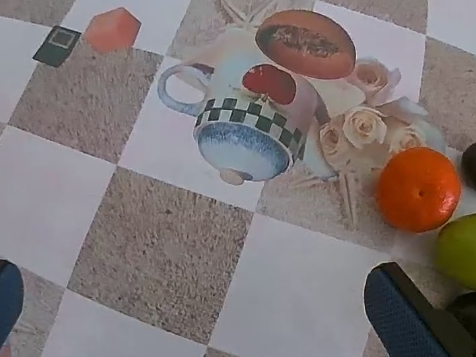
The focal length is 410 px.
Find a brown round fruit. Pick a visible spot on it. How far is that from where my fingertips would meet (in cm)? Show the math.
Where the fingertips would meet: at (189, 249), depth ~ 13.1 cm
Brown round fruit: at (312, 45), depth ~ 20.5 cm
Ahead = object depth - fingertip depth = 20.5 - 13.1 = 7.4 cm
Right of the fingertips ~ 6.4 cm
Down from the fingertips ~ -8.5 cm
Straight-line distance = sqrt(ahead**2 + right**2 + down**2) = sqrt(7.4**2 + 6.4**2 + (-8.5)**2) = 13.0 cm
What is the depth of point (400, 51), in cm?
20.0
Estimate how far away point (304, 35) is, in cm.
20.8
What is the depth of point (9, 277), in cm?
9.8
